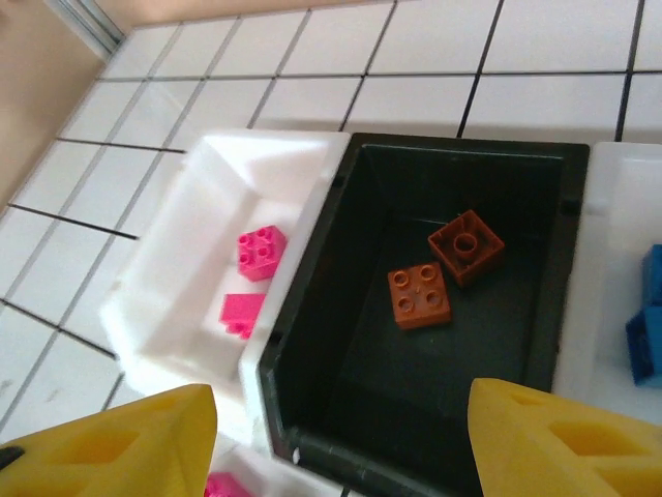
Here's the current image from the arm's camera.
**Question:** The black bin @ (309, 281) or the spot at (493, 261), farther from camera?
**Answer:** spot at (493, 261)

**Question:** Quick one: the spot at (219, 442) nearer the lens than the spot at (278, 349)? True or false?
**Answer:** False

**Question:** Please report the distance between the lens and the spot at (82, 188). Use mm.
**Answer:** 452

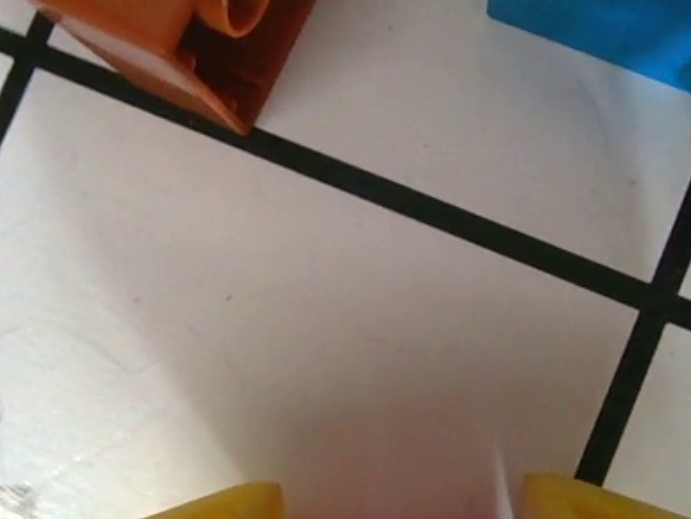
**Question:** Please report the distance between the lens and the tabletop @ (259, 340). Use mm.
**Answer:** 102

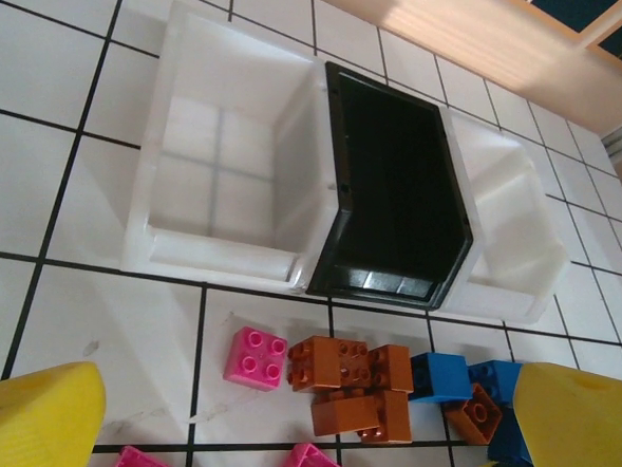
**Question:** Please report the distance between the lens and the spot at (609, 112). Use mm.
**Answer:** 734

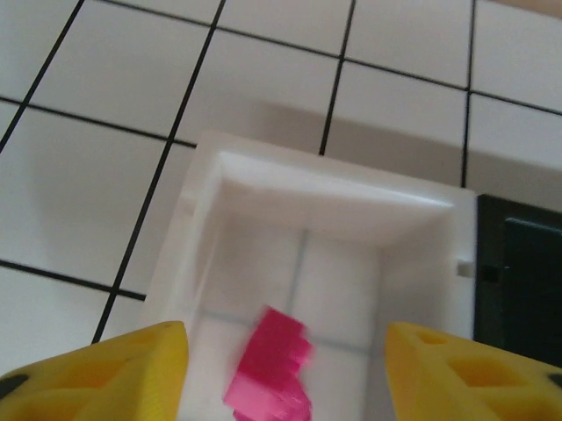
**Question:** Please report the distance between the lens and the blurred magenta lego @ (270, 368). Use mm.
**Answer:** 165

